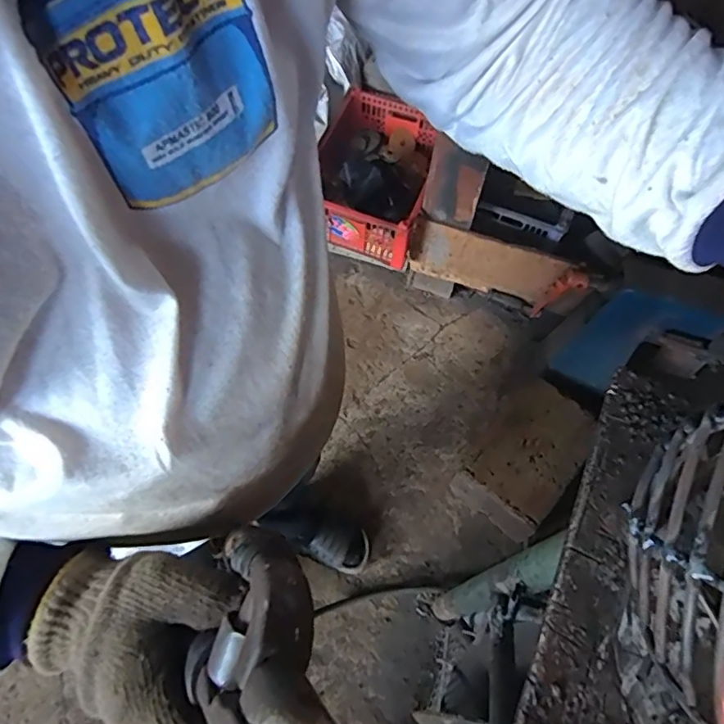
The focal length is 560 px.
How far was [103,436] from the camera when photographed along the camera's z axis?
0.269 metres

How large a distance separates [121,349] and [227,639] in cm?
13.9

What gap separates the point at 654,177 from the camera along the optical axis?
24.9cm

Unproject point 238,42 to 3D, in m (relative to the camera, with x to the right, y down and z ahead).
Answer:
(-0.043, -0.110, 0.192)

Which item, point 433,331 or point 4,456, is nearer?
point 4,456

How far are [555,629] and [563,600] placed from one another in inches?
0.68

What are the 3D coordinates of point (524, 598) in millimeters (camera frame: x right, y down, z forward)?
(194, 282, 666)

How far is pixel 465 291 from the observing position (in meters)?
1.547

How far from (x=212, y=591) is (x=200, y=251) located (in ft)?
0.548

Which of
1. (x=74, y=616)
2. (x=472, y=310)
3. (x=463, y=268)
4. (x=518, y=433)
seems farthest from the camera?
(x=472, y=310)

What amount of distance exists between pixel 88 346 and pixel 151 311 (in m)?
0.032

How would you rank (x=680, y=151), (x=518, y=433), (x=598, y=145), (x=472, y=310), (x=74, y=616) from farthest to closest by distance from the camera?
1. (x=472, y=310)
2. (x=518, y=433)
3. (x=74, y=616)
4. (x=598, y=145)
5. (x=680, y=151)

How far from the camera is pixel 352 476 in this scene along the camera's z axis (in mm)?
1296

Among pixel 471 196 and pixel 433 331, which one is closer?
pixel 471 196

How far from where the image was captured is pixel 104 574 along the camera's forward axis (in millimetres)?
305

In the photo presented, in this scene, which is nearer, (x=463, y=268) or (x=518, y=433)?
(x=518, y=433)

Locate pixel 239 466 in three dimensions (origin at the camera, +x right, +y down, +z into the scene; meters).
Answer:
(-0.069, 0.059, 0.314)

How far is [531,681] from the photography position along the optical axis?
1.034ft

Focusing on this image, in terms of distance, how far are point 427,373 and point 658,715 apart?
1126 millimetres

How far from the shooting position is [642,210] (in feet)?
0.846

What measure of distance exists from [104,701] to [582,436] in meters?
1.124

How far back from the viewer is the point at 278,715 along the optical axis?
0.187 meters

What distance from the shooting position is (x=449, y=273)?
4.682 ft
